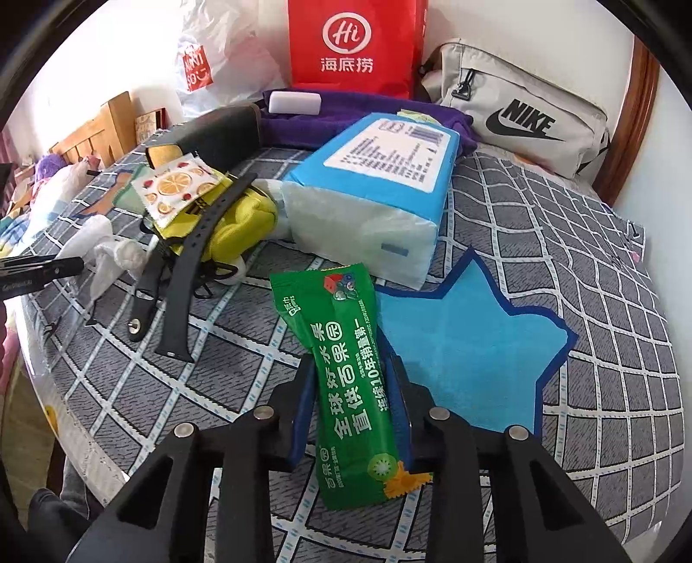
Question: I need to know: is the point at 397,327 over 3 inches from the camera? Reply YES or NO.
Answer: YES

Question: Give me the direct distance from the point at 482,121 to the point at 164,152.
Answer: 17.6 inches

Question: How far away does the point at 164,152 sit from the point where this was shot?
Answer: 7.4 inches

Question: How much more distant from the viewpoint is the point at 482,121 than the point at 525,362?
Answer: 8.0 inches

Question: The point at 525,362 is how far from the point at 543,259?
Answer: 3.8 inches

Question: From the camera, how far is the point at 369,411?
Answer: 4.1 inches

